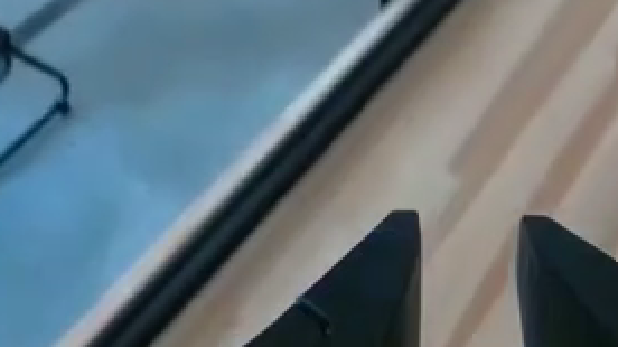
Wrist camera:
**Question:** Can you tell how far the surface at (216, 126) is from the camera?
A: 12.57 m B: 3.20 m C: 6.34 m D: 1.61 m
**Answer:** D: 1.61 m

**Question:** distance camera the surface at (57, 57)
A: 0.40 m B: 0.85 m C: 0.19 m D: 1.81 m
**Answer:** D: 1.81 m

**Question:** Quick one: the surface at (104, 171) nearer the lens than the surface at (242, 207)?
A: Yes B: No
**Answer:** B: No

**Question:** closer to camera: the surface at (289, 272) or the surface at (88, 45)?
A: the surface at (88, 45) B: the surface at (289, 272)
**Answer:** B: the surface at (289, 272)

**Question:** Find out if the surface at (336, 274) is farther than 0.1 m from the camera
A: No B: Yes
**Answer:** A: No

